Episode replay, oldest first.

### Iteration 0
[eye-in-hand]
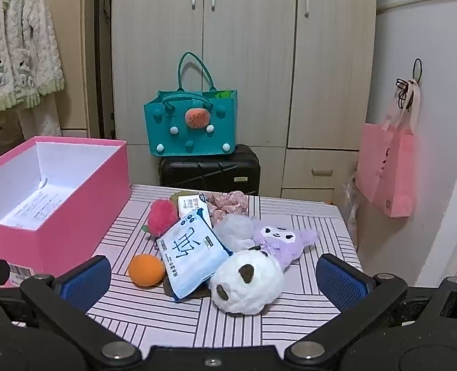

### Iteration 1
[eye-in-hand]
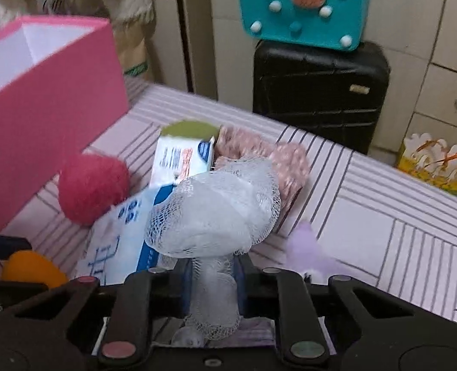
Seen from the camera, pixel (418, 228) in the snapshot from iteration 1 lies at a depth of 22.3 centimeters.
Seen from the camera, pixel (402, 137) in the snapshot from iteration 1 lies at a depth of 95.5 centimeters.

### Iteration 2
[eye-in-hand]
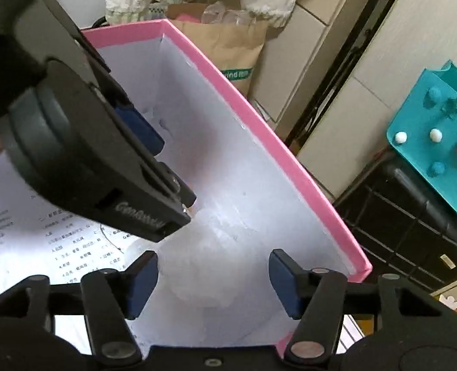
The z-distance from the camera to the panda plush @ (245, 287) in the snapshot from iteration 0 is 30.5 centimeters.
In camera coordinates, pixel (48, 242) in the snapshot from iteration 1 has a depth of 22.0 centimeters.
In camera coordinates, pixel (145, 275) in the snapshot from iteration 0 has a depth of 35.2 centimeters.
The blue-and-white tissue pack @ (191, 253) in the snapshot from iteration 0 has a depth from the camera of 36.8 centimeters.
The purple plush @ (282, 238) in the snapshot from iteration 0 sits 41.5 centimeters from the camera.
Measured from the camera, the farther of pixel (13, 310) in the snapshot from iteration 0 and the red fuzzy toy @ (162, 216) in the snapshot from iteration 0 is the red fuzzy toy @ (162, 216) in the snapshot from iteration 0.
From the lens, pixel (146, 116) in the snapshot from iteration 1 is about 32.2 centimeters away.
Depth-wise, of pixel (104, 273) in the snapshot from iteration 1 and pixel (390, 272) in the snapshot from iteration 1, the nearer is pixel (104, 273) in the snapshot from iteration 1.
